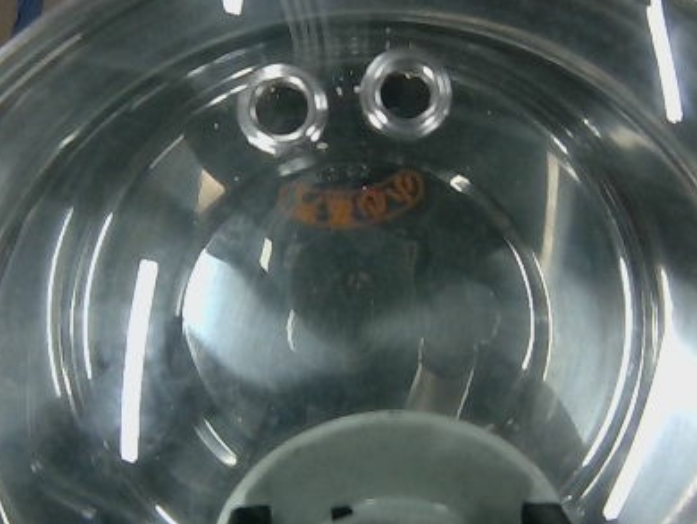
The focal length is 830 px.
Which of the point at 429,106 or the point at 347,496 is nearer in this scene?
the point at 347,496

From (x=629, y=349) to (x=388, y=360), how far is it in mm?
71

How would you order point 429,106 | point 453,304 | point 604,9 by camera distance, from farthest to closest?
point 453,304, point 429,106, point 604,9

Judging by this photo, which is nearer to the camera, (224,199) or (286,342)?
(224,199)

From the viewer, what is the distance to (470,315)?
0.242 m

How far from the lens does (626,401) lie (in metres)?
0.247

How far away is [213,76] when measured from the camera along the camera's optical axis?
199mm

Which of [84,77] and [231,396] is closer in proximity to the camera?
[84,77]

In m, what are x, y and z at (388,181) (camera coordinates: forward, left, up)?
(0.230, -0.011, 0.022)

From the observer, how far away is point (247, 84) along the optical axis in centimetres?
20.7

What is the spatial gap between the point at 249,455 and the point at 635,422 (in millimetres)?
122

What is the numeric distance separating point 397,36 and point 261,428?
136mm

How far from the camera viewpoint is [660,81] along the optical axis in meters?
0.192

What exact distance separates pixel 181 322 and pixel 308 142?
65 mm

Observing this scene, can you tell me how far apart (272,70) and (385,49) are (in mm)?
28

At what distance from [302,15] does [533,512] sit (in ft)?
0.387

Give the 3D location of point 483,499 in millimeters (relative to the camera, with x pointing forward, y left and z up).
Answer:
(152, -25, -43)

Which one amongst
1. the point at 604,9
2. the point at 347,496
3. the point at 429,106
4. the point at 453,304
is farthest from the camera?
the point at 453,304

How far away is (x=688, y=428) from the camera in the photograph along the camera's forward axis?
233 mm

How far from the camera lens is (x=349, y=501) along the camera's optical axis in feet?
0.495

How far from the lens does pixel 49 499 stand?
0.736 feet

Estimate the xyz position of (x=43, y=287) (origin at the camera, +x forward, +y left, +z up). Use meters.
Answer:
(0.211, 0.078, -0.006)

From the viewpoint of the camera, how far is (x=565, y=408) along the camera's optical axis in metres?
0.257
